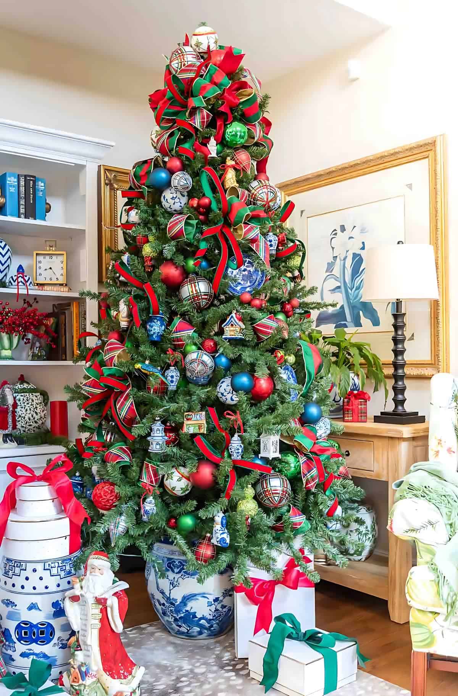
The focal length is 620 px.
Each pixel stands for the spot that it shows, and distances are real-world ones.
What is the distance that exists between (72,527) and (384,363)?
169cm

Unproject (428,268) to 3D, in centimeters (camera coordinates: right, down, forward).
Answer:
(80, -32, 247)

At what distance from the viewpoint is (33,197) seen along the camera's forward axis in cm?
288

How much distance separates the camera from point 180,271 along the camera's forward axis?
6.97 feet

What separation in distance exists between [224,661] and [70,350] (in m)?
1.58

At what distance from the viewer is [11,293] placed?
2.92 metres

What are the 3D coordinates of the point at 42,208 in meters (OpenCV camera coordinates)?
(-0.88, -0.66, 2.92)

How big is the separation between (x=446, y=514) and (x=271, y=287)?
0.92 metres

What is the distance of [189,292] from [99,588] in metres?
0.97

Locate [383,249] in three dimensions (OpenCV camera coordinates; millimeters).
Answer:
(626, -403, 2506)

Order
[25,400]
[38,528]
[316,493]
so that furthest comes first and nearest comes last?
[25,400]
[316,493]
[38,528]

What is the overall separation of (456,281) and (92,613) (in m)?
1.97

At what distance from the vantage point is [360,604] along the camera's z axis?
8.71 ft

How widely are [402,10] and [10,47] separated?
1.92 meters

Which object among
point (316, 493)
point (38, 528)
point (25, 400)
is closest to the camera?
point (38, 528)

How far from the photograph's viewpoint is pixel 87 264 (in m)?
2.99

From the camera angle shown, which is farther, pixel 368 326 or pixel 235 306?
pixel 368 326

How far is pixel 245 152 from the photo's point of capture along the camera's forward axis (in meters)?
2.21

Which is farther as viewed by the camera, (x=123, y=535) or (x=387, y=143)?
(x=387, y=143)

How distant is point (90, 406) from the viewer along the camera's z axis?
2334mm

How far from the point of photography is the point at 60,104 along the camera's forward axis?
3234mm

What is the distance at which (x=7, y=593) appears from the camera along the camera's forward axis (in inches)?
72.2

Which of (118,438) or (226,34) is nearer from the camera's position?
(118,438)
